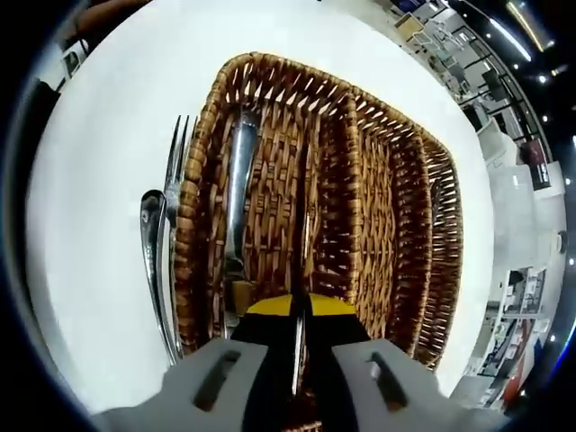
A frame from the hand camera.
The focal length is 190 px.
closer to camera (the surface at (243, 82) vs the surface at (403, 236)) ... surface at (243, 82)
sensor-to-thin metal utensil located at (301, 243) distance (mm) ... 128
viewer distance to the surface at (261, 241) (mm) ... 119
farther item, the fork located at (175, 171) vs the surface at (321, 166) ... surface at (321, 166)
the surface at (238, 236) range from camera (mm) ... 113
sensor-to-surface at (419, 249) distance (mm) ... 135
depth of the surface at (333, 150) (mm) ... 125
